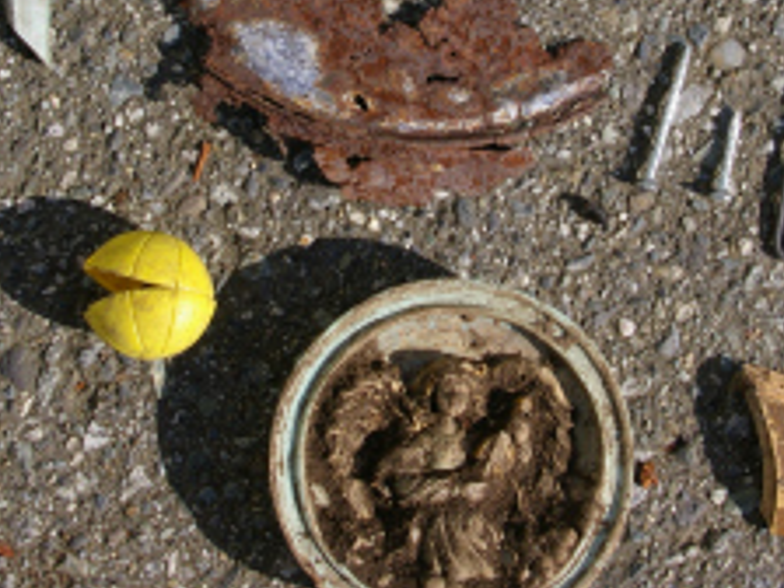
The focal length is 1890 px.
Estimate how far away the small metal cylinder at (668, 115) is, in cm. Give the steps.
Opposite edges: (689, 42), (644, 188)
Real size ≈ 4.5 cm
Size in pixels = √((689 - 644)² + (188 - 42)²) = 153 px
Distance = focal length × real size / size in pixels = 1890 × 4.5 / 153 = 55.6 cm
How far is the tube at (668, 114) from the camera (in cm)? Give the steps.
Opposite edges: (689, 42), (643, 188)
Real size ≈ 4.5 cm
Size in pixels = √((689 - 643)² + (188 - 42)²) = 153 px
Distance = focal length × real size / size in pixels = 1890 × 4.5 / 153 = 55.6 cm
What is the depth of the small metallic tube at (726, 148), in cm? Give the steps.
Opposite edges: (731, 107), (721, 201)
Real size ≈ 2.7 cm
Size in pixels = √((731 - 721)² + (201 - 107)²) = 95 px
Distance = focal length × real size / size in pixels = 1890 × 2.7 / 95 = 53.7 cm
